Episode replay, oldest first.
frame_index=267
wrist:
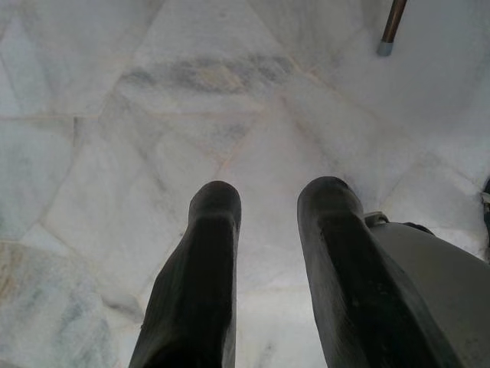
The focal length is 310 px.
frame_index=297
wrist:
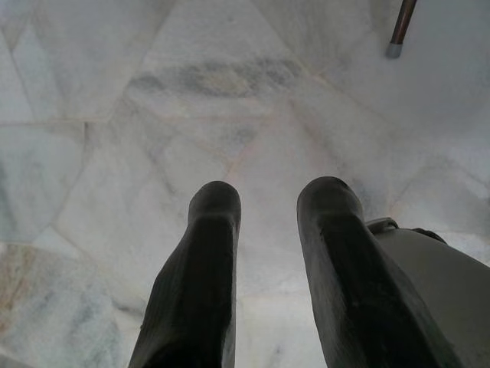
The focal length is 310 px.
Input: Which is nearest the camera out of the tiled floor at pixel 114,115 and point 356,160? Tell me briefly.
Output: point 356,160
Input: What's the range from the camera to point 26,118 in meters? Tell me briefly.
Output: 0.765 meters from the camera.
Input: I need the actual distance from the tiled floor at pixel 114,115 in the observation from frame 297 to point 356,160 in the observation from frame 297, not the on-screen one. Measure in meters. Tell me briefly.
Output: 0.521 meters or so.
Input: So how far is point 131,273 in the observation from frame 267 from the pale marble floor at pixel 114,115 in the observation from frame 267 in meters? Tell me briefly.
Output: Around 0.347 meters, point to point.
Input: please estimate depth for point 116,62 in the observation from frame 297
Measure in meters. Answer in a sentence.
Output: That's 0.698 meters.
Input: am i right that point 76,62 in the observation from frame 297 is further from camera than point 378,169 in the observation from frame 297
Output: yep
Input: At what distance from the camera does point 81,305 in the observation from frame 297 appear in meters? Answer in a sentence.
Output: The camera is 0.744 meters from point 81,305 in the observation from frame 297.
